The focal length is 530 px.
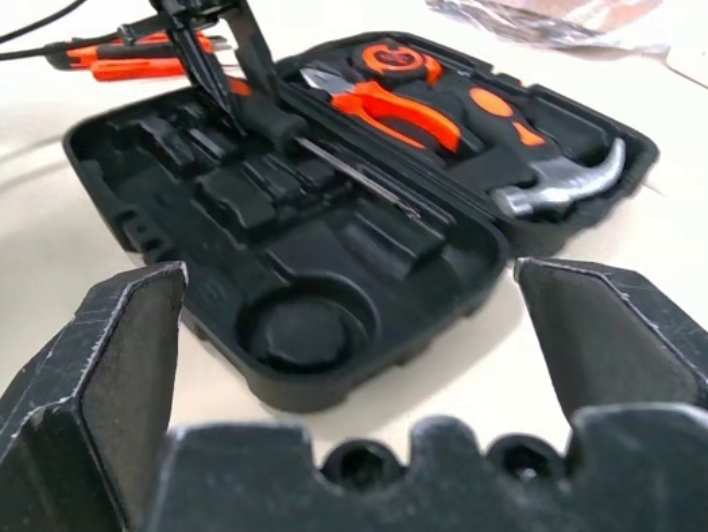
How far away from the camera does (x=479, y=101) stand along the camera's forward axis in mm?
355

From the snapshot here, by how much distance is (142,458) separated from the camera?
6.8 centimetres

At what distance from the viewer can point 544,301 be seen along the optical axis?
95 mm

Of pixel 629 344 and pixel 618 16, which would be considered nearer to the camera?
pixel 629 344

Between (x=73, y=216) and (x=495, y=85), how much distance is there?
291mm

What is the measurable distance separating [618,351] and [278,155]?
0.262 meters

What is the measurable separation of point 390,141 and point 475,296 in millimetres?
115

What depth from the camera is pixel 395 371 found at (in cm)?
23.5

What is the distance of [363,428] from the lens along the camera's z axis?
8.39 inches

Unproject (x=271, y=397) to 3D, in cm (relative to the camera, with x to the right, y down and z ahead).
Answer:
(-3.3, 5.2, 20.9)

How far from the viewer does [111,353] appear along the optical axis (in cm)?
6.3

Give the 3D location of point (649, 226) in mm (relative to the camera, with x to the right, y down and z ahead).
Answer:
(174, -24, 326)

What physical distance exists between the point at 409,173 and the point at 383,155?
2.2 cm

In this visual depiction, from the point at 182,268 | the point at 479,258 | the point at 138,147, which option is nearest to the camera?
the point at 182,268

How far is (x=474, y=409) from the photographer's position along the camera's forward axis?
8.80 inches

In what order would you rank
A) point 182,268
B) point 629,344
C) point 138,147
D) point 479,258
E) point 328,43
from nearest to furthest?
point 629,344, point 182,268, point 479,258, point 138,147, point 328,43

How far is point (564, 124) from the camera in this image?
34.5cm

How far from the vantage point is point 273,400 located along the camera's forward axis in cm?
21.0

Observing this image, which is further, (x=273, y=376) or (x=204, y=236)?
(x=204, y=236)

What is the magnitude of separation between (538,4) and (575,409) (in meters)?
0.523

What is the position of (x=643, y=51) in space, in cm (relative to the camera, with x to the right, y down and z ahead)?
(27.5, -20.4, 52.2)

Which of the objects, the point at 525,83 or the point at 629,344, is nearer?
the point at 629,344
